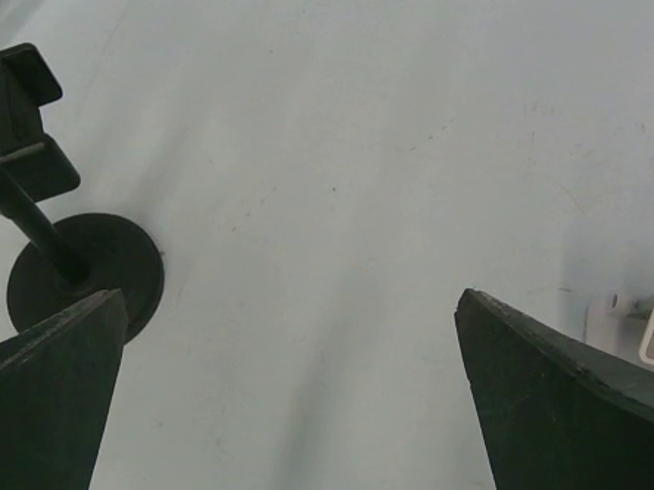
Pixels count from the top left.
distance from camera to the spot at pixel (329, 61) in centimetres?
51 cm.
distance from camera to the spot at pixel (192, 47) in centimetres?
52 cm.
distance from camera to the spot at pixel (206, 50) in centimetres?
52 cm.
